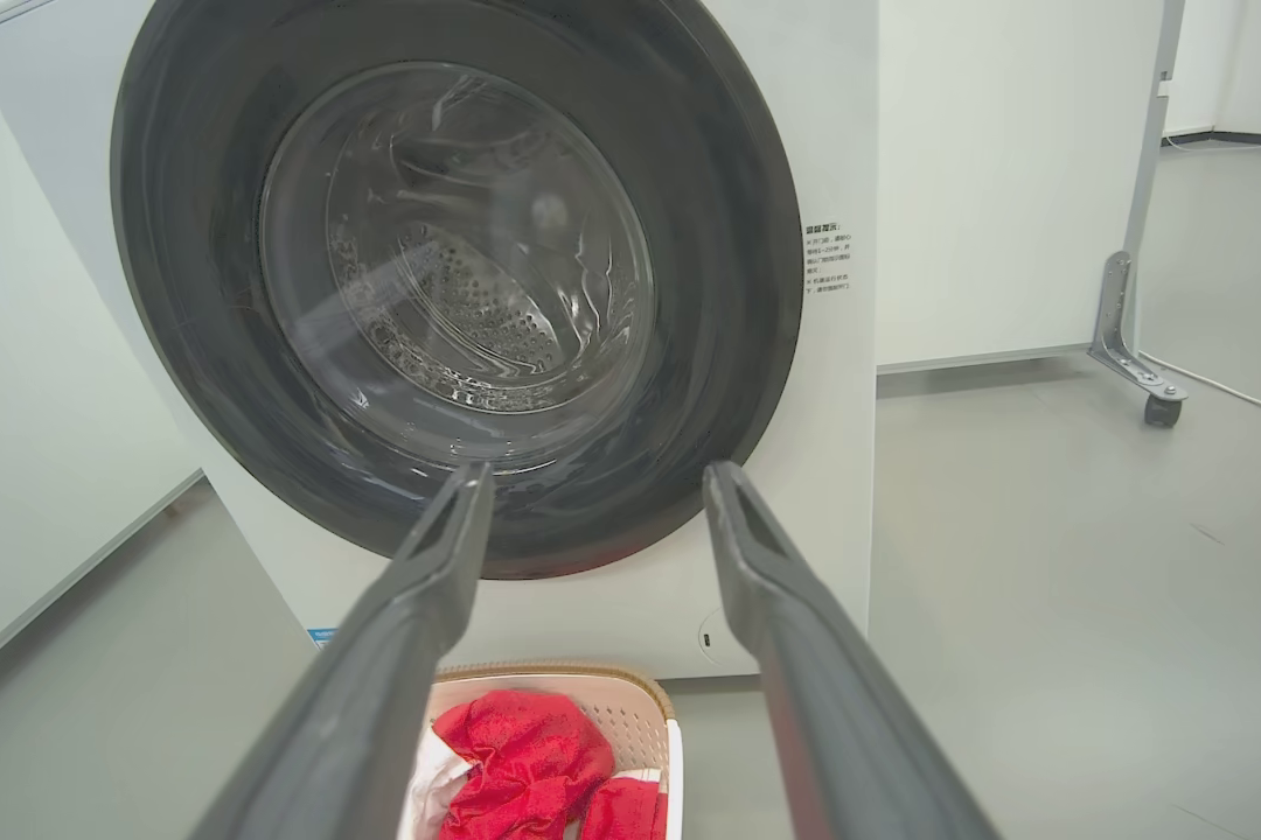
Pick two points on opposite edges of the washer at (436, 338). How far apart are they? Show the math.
True size ~ 61.2 cm
Edges: (129, 338), (871, 338)
Size in pixels = 871 - 129 = 742 px
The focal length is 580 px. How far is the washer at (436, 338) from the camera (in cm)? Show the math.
Distance from the camera = focal length * true size / size in pixels = 580 * 61.2 / 742 = 47.8 cm
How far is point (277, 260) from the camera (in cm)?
45.2
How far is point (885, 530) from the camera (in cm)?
84.3
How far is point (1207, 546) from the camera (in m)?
0.693
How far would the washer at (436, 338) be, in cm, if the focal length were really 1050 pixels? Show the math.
Distance from the camera = focal length * true size / size in pixels = 1050 * 61.2 / 742 = 86.6 cm
